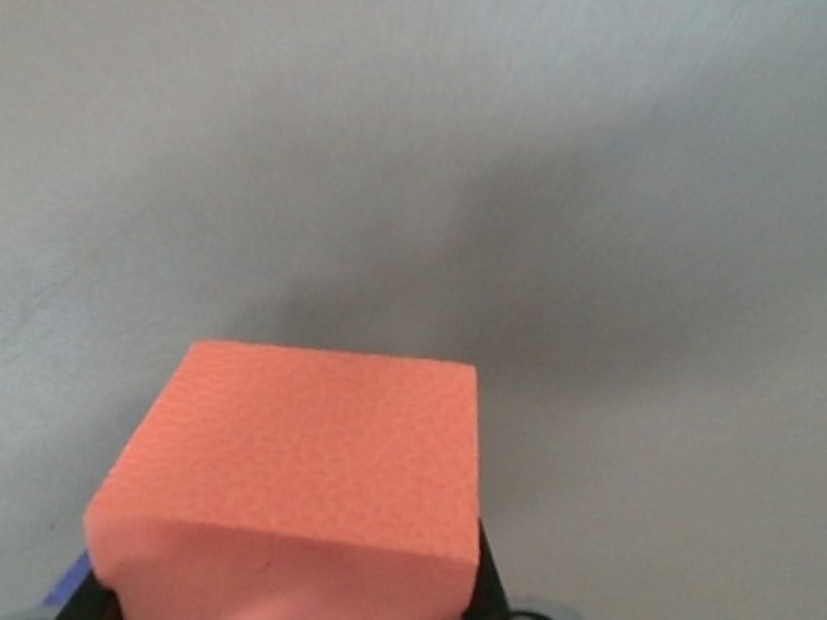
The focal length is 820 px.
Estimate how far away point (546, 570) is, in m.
0.27
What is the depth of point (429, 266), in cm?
25.6
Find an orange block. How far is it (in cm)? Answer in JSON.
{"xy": [280, 523], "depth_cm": 12.1}
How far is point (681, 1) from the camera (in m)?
0.23
